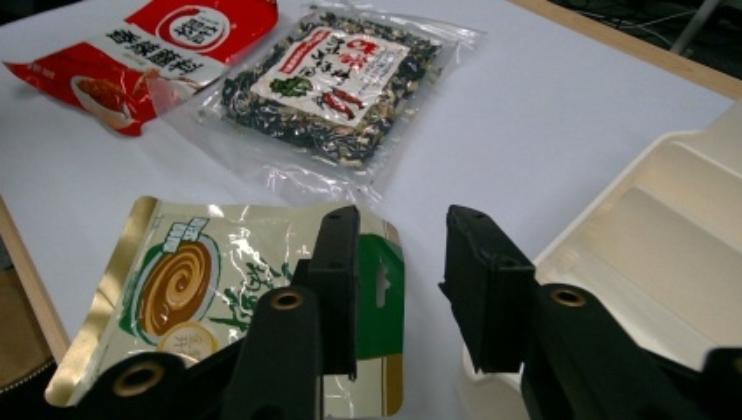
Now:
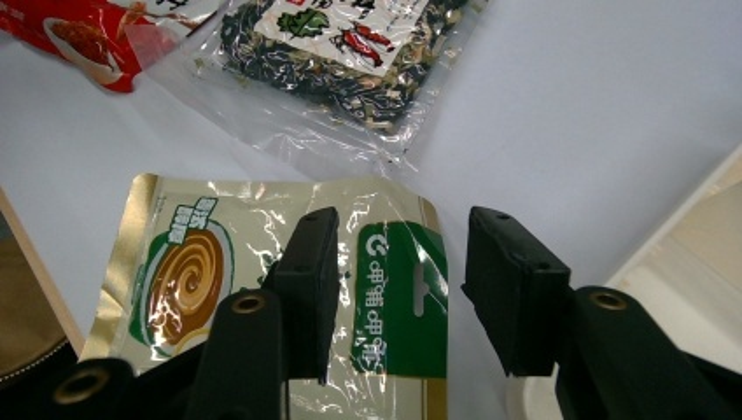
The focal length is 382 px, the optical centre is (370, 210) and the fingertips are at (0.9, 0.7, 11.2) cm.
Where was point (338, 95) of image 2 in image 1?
[318, 140]
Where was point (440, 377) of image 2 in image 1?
[397, 354]
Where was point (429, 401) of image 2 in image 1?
[388, 377]
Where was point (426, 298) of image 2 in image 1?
[387, 292]
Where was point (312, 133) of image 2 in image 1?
[294, 166]
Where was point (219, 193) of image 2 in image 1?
[210, 214]
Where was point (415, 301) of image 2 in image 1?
[377, 296]
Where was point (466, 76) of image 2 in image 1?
[422, 129]
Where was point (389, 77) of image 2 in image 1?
[360, 128]
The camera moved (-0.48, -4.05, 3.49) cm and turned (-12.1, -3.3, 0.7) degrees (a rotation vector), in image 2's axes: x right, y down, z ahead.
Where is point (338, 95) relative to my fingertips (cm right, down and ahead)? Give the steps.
Same point in image 1: (318, 140)
Lens distortion: small
With the camera's turn undone = (318, 140) rotated by (12.1, 3.3, -0.7) degrees = (336, 53)
Disparity in y = 53 - 95 = -42 px
Pixels from centre = 53 - 210 = -157 px
Depth = (focal length * move down - pixels from centre * move ahead) / disparity = (382 * (-4.05) - (-157) * 3.49) / (-42) = (-1547.1 - (-547.93)) / (-42) = -999.17 / (-42) = 23.8 cm
Right of the camera = (x - centre x) * depth / focal length = (338 - 370) * 23.8 / 382 = -2.0 cm
Down from the camera = (y - centre y) * depth / focal length = (95 - 210) * 23.8 / 382 = -7.2 cm
From the fingertips = (right, down, depth) - fingertips = (-2.0, -7.2, 23.8) - (0.9, 0.7, 11.2) = (-2.9, -7.9, 12.6) cm
Between the fingers? no
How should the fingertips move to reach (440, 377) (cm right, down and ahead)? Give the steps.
Same point in image 1: (397, 354)
Lens distortion: small
With the camera's turn undone = (397, 354) rotated by (12.1, 3.3, -0.7) degrees = (418, 268)
Disparity in y = 268 - 377 = -109 px
Pixels from centre = 268 - 210 = 58 px
Depth = (focal length * move down - pixels from centre * move ahead) / disparity = (382 * (-4.05) - 58 * 3.49) / (-109) = (-1547.1 - 202.42) / (-109) = -1749.52 / (-109) = 16.1 cm
Right of the camera = (x - centre x) * depth / focal length = (440 - 370) * 16.1 / 382 = 3.0 cm
Down from the camera = (y - centre y) * depth / focal length = (377 - 210) * 16.1 / 382 = 7.0 cm
From the fingertips = (right, down, depth) - fingertips = (3.0, 7.0, 16.1) - (0.9, 0.7, 11.2) = (2.1, 6.3, 4.9) cm
Between the fingers? no
